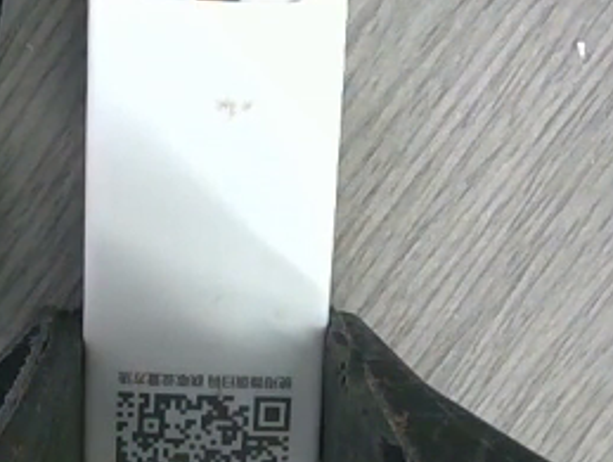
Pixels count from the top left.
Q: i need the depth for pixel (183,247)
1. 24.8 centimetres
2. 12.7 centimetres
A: 2.
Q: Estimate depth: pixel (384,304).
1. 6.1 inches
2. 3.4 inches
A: 1.
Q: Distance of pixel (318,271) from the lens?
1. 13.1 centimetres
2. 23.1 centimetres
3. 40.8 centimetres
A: 1.
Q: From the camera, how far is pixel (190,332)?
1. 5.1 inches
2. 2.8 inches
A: 1.
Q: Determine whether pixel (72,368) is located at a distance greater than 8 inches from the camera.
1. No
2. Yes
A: 1.
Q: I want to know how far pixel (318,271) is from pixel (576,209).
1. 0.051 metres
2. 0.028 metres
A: 1.
